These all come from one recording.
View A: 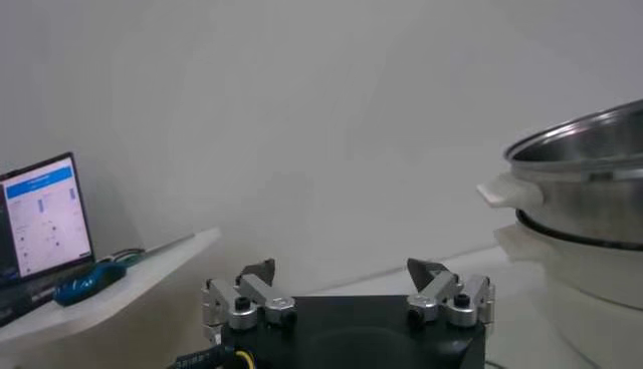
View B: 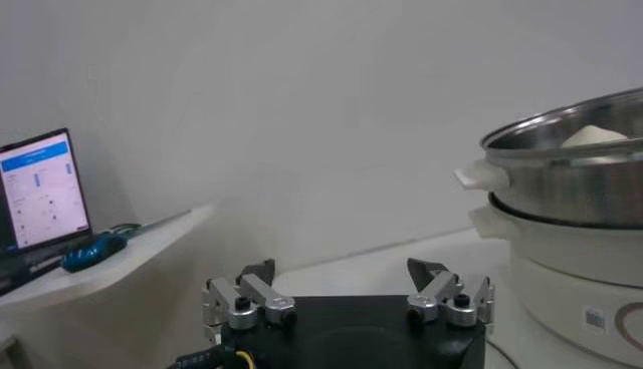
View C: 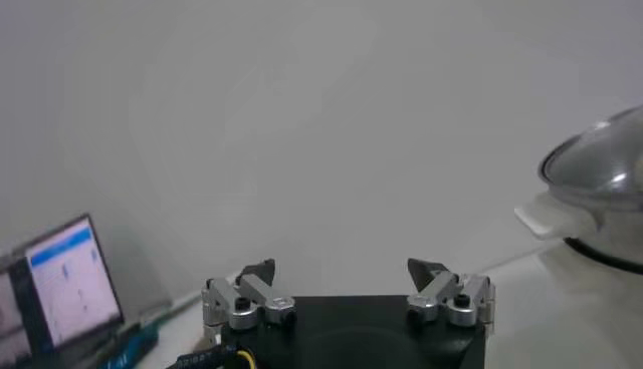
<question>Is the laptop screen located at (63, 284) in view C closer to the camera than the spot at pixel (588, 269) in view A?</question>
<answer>no</answer>
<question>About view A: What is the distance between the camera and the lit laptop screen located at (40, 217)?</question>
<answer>690 mm</answer>
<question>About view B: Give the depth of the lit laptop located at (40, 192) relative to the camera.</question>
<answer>705 mm</answer>
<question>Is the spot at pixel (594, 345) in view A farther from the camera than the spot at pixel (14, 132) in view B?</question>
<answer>no</answer>
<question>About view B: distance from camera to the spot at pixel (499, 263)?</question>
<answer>533 mm</answer>
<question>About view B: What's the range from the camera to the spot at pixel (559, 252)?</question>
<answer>312 mm</answer>
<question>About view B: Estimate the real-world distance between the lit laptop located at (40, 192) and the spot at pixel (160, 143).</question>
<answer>269 mm</answer>
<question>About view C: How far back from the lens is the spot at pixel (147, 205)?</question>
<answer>724 mm</answer>
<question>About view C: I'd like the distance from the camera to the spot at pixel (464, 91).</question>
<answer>592 mm</answer>
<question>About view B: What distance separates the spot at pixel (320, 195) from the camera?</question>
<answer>726 mm</answer>
